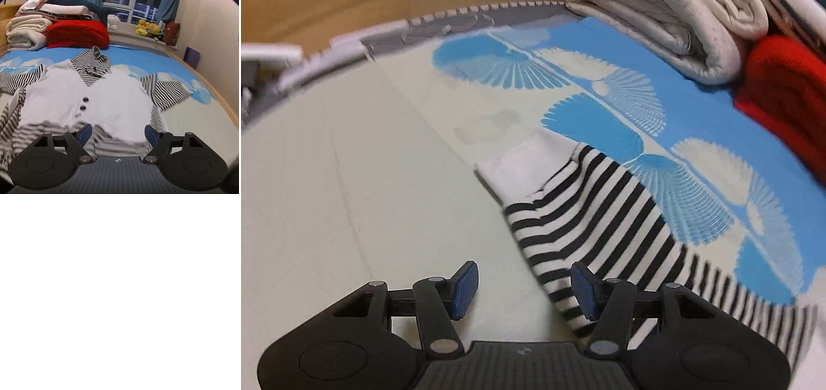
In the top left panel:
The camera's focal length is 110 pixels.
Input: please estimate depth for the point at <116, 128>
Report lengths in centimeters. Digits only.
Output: 29.8
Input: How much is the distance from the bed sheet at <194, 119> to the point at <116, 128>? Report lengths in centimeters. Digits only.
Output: 34.1
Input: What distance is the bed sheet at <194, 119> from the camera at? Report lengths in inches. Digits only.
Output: 15.5
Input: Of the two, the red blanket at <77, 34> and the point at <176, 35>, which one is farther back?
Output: point at <176, 35>
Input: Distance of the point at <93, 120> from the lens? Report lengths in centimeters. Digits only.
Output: 28.8
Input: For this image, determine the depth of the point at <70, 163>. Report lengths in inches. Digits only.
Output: 2.0
